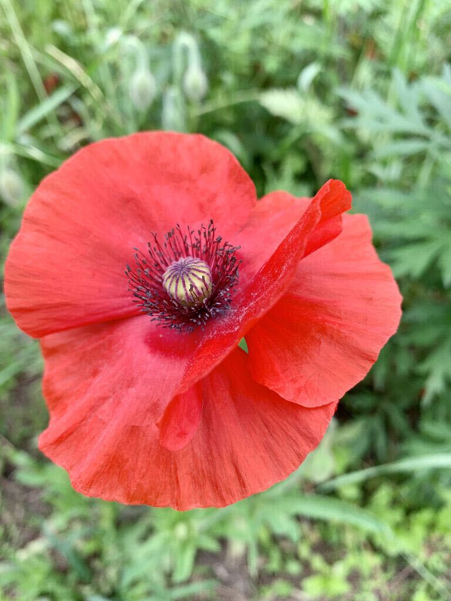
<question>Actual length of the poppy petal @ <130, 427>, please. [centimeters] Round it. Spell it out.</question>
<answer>five centimetres</answer>
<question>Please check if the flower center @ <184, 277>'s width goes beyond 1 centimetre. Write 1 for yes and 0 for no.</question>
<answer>1</answer>
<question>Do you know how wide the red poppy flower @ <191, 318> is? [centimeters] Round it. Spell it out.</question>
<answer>eight centimetres</answer>
